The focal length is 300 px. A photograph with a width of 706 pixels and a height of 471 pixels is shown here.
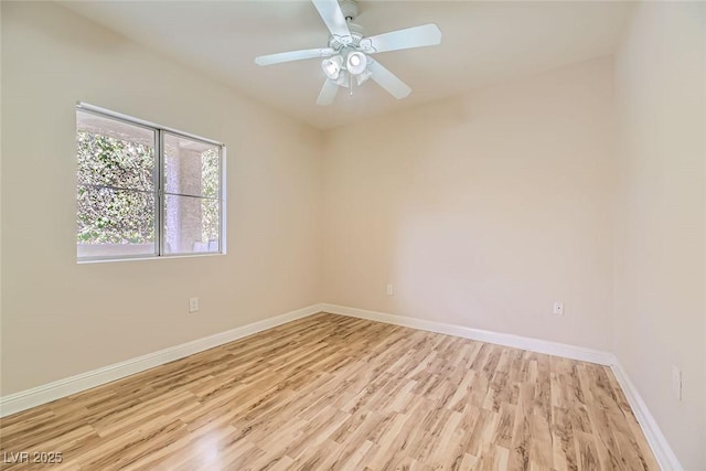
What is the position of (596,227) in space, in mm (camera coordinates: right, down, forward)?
(2071, -66, 2566)

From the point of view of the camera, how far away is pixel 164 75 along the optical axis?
2484mm

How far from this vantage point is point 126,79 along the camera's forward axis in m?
2.25

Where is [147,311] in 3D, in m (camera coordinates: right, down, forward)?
(-1.64, 0.61, 2.40)

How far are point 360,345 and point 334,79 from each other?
2327mm

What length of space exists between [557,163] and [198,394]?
343 centimetres

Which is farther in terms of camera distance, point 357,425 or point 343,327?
point 343,327

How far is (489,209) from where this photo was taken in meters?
3.05

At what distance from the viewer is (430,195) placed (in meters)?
3.40

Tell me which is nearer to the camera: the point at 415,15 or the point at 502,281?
the point at 415,15

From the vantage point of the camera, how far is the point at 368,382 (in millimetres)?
2229

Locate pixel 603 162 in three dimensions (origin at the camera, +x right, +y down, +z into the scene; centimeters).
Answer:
(211, -61, 253)

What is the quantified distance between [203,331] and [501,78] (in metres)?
3.67

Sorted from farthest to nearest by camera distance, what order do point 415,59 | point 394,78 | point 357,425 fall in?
point 415,59
point 394,78
point 357,425

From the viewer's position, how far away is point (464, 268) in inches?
126

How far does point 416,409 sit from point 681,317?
1.38 meters

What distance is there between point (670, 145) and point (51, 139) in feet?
11.4

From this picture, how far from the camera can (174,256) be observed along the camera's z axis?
8.57ft

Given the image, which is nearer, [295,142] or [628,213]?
[628,213]

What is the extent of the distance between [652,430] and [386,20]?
9.40 feet

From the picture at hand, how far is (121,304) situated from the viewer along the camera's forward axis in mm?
2248

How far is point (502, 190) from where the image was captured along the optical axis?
9.80 feet

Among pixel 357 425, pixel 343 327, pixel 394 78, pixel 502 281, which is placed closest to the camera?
pixel 357 425
